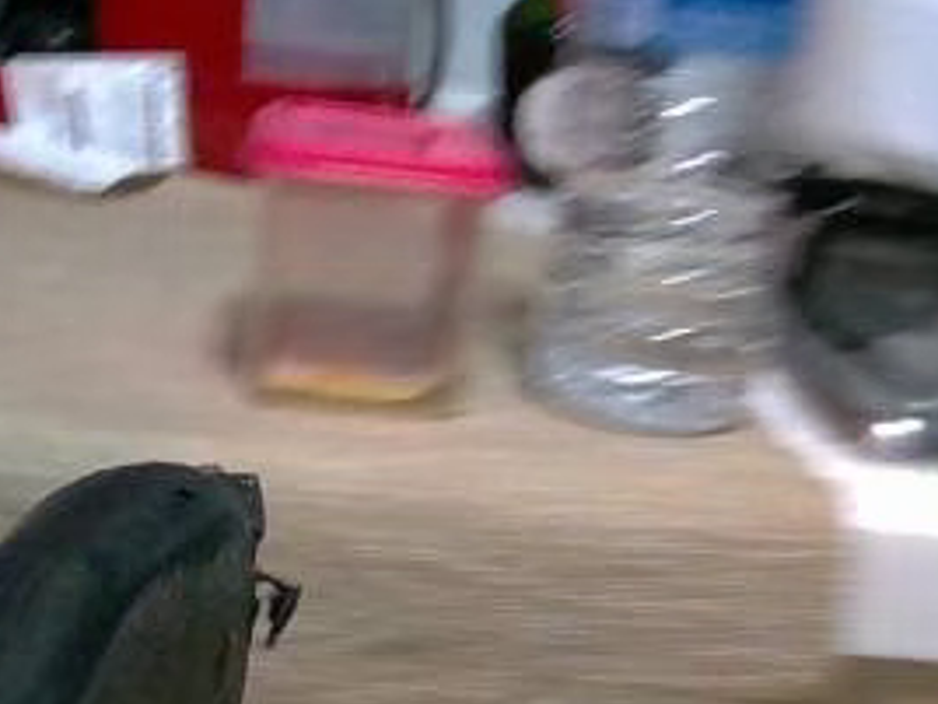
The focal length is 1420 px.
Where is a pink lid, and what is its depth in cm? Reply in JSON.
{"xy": [348, 145], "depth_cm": 34.9}
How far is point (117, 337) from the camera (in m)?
0.373
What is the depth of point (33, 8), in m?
0.631
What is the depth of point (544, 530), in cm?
32.2
